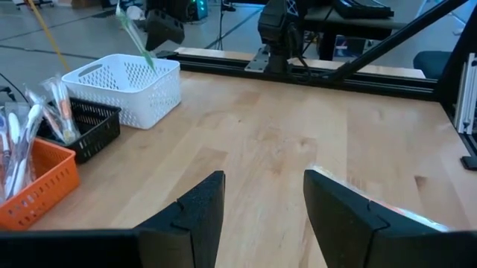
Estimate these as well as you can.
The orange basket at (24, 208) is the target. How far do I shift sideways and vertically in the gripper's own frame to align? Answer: 27.0 centimeters left; 12.4 centimeters down
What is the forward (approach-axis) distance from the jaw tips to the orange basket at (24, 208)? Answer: 14.2 centimeters
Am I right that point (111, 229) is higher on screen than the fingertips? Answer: no
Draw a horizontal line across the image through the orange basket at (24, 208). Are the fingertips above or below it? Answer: above
